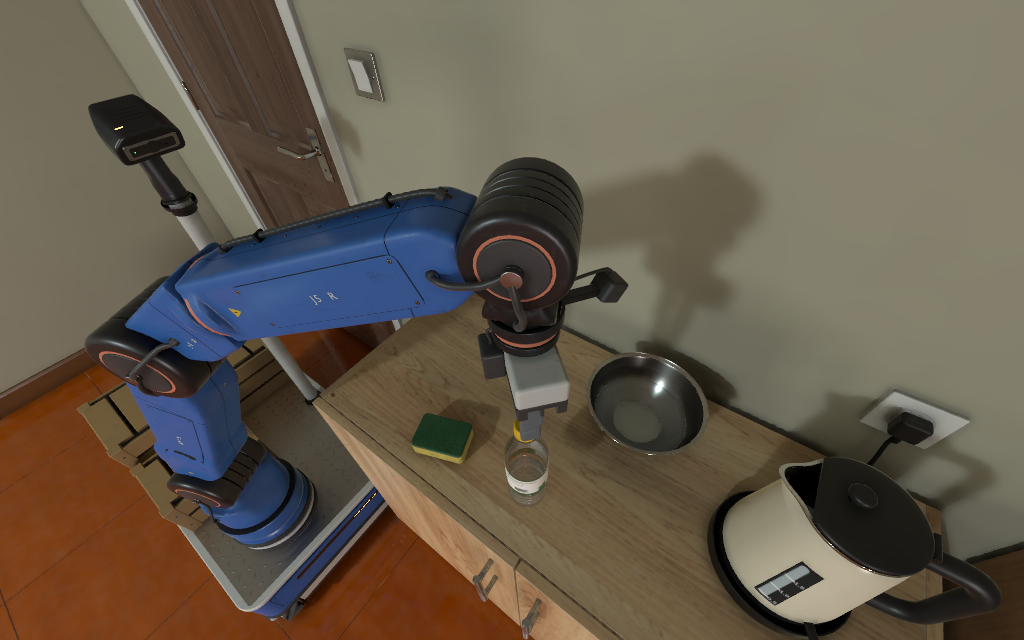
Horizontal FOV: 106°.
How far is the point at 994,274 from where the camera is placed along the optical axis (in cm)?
42.2

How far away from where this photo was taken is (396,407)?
76.7 centimetres

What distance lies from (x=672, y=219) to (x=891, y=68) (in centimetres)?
26.8

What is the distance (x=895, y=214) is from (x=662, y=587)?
556 mm

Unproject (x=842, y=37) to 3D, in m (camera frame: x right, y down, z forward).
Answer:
(0.324, -0.277, 0.382)

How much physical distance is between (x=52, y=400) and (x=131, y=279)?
24.39 inches

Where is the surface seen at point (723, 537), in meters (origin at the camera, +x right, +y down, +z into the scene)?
(0.306, 0.315, 0.565)

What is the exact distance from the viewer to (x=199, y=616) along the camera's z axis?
1.198m

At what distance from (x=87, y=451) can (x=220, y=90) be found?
1.537m

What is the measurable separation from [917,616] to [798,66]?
0.638 metres

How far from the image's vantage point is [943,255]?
437 mm

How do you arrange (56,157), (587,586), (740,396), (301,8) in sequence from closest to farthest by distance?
(587,586) → (740,396) → (301,8) → (56,157)

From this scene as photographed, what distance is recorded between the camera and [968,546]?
642 mm

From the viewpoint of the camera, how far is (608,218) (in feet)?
2.184

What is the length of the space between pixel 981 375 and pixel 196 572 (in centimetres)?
195.7

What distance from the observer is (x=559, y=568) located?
57.2cm

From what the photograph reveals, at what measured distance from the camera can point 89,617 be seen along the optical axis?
1205mm

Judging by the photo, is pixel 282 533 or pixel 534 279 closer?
pixel 534 279

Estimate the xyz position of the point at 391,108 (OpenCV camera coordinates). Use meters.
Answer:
(-0.251, -0.441, 0.814)

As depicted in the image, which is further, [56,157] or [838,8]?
[56,157]

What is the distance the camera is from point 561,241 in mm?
238

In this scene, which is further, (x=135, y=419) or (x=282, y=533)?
(x=135, y=419)

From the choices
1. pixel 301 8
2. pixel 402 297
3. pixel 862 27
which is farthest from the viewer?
pixel 301 8
